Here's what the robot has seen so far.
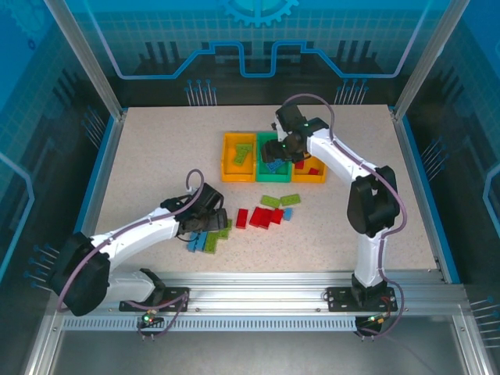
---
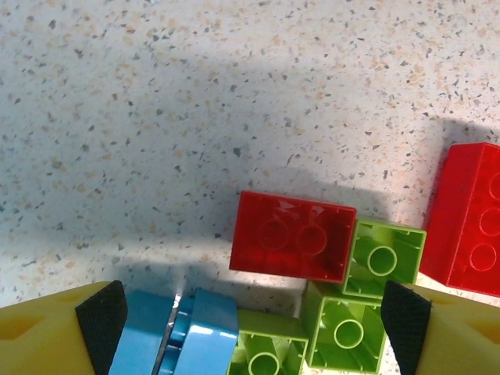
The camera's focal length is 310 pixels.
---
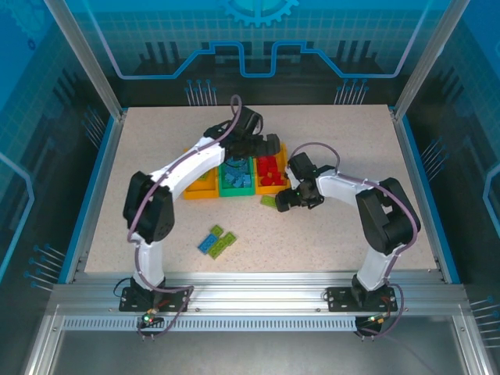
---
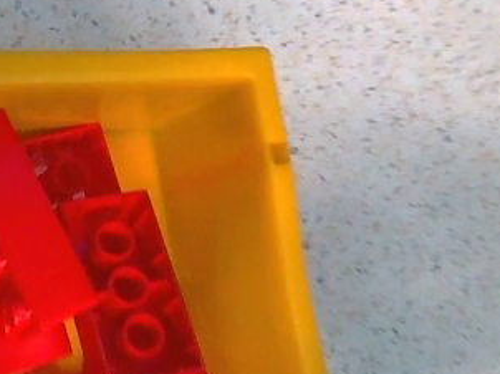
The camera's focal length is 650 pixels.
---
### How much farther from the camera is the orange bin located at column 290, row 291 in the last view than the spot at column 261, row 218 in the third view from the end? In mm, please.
81 millimetres

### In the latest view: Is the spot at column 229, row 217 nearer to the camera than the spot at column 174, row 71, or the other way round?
the spot at column 174, row 71

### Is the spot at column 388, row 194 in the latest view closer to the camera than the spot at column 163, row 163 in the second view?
no

